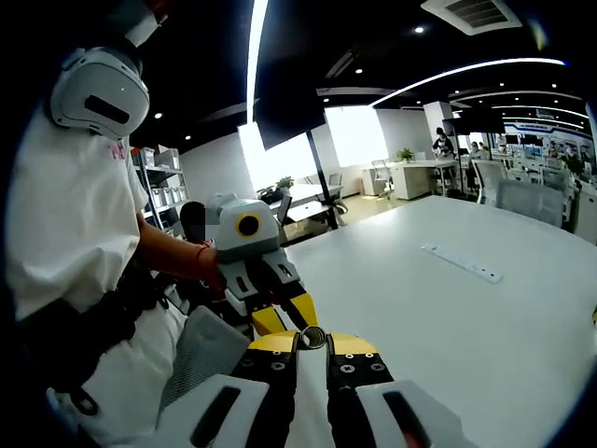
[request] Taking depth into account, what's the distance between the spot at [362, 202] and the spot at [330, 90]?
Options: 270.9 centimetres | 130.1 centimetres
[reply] 270.9 centimetres
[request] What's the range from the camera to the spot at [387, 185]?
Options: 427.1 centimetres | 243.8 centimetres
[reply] 427.1 centimetres
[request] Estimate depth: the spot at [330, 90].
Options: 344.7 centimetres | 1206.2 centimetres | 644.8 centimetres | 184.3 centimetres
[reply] 344.7 centimetres
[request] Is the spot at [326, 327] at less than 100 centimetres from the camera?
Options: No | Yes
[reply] Yes
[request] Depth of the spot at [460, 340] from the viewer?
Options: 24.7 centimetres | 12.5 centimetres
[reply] 24.7 centimetres
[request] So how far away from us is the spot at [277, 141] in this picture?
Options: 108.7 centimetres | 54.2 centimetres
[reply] 108.7 centimetres
